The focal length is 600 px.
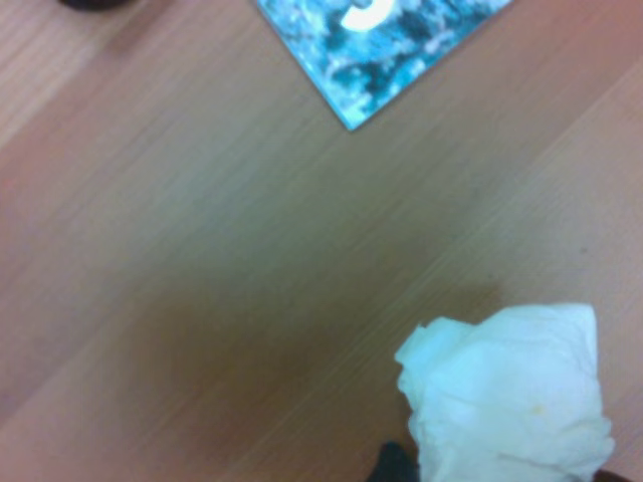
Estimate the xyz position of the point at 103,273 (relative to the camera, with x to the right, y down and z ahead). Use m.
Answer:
(-0.057, 0.007, 0.152)

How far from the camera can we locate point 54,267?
151mm

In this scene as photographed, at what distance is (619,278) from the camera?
0.166 metres

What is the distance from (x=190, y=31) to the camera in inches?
5.93

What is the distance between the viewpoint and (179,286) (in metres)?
0.154

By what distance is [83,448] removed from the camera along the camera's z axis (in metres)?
0.155

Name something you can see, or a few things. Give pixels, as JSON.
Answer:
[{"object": "crumpled white wad", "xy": [512, 397]}]

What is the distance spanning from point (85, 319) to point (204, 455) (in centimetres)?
4.6

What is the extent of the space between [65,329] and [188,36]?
0.261ft

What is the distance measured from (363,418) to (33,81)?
11.9 cm

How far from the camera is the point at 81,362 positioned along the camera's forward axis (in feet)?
0.503

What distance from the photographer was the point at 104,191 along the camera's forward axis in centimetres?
15.1

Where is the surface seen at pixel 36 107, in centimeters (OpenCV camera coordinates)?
(-7.2, -3.3, 14.8)

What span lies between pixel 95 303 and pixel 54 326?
1.2cm

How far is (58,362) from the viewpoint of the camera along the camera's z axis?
15.3 centimetres
